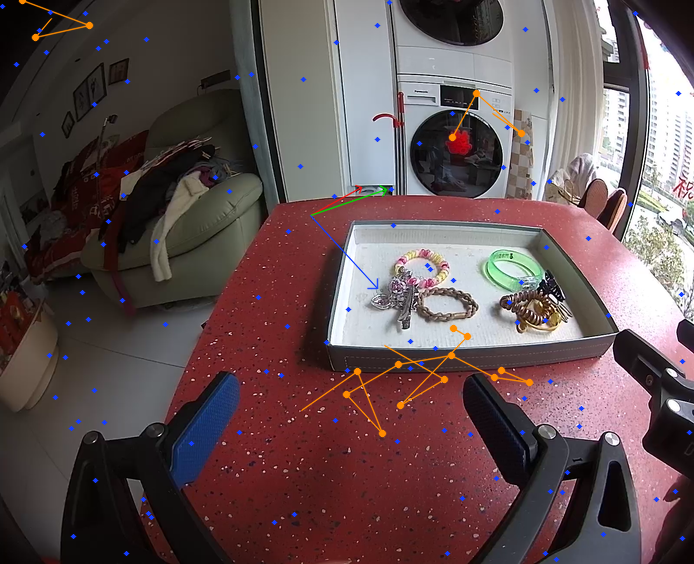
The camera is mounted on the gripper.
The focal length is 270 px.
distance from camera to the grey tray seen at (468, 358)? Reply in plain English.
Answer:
The depth is 19.2 centimeters.
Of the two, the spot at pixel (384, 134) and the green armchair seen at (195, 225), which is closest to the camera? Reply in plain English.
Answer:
The green armchair seen at (195, 225), by the look of it.
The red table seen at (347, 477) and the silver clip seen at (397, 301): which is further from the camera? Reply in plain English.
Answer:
That's the silver clip.
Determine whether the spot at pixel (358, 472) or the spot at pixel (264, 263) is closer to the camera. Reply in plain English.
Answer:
The spot at pixel (358, 472), by the look of it.
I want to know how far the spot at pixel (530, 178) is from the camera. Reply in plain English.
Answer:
116.9 centimeters from the camera.
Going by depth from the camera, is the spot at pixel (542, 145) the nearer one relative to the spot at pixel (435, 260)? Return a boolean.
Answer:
False
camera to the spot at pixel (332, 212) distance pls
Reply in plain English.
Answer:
47.6 centimeters or so.
